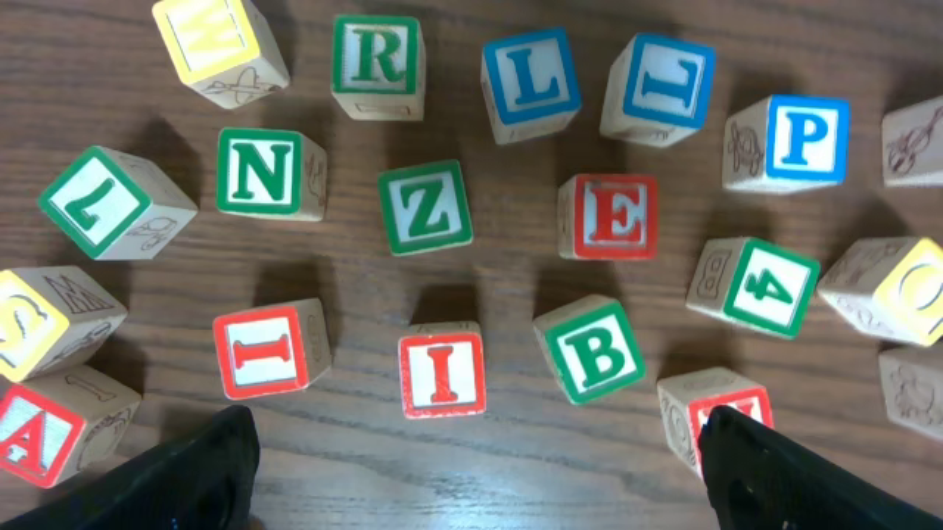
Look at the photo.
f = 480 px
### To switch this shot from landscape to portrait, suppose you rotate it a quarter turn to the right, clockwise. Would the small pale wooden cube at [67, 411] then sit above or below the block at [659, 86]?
above

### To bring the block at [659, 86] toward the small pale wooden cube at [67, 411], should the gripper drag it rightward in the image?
no

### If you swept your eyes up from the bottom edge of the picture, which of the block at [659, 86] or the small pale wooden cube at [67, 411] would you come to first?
the small pale wooden cube

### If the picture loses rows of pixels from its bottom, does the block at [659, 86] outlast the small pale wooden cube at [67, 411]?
yes

